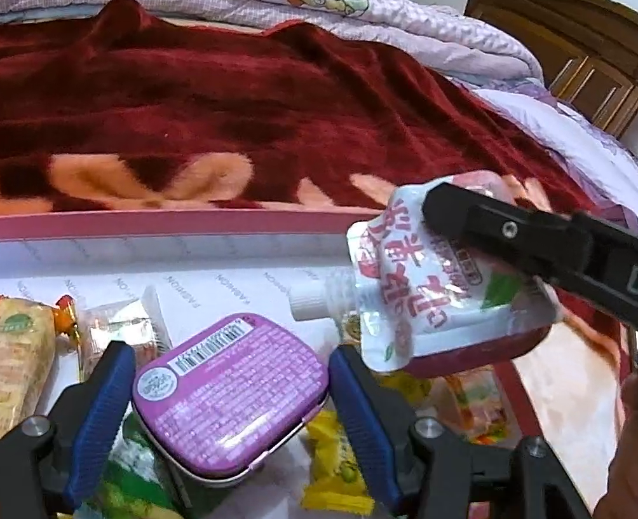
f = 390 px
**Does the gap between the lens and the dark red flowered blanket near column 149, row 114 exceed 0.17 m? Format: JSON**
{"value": true}

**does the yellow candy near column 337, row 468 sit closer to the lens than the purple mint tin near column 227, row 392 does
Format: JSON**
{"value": false}

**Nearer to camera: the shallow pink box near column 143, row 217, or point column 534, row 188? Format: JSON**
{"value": "shallow pink box near column 143, row 217"}

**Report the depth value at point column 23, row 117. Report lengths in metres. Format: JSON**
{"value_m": 0.259}

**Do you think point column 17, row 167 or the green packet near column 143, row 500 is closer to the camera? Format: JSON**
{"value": "green packet near column 143, row 500"}

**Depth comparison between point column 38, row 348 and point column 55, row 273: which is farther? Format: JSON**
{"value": "point column 55, row 273"}

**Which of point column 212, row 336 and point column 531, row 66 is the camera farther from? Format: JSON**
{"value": "point column 531, row 66"}

